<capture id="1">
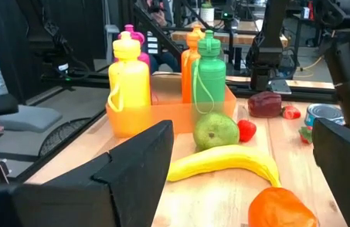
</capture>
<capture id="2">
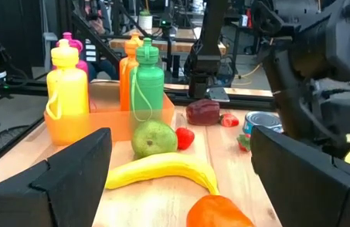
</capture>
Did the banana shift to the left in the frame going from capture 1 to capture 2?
yes
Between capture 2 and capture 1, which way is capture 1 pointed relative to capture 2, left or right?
left
